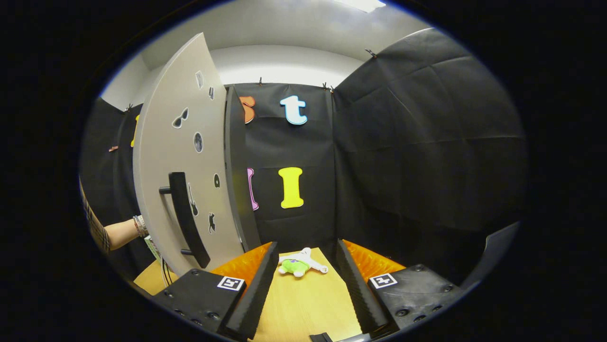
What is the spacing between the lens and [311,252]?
2.396ft

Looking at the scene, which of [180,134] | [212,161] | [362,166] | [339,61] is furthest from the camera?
[339,61]

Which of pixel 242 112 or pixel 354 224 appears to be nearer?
pixel 242 112

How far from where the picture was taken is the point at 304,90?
1.021m

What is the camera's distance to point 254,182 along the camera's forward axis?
35.01 inches

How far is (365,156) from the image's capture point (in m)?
0.810

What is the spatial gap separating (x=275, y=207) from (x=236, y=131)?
60.0cm

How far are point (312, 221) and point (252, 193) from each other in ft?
1.508

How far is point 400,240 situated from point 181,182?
820 mm

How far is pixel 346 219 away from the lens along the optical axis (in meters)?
0.961

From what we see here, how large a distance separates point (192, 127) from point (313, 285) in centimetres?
69.9

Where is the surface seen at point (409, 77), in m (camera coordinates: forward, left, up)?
(0.424, -0.478, 0.501)

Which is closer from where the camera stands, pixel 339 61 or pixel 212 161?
pixel 212 161

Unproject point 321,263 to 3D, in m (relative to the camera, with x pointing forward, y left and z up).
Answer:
(0.619, -0.084, -0.486)

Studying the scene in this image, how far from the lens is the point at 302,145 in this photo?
99.6cm

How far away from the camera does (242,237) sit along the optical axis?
16.36 inches

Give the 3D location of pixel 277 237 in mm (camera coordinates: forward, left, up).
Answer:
(920, 177, -473)

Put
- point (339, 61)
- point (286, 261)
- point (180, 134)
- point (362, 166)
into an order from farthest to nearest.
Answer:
point (339, 61) > point (362, 166) > point (286, 261) > point (180, 134)

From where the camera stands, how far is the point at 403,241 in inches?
21.47

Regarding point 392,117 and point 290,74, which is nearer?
point 392,117

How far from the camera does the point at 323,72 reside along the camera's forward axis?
3.618ft

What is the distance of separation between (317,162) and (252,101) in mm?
662

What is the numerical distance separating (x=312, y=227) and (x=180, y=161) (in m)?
0.969
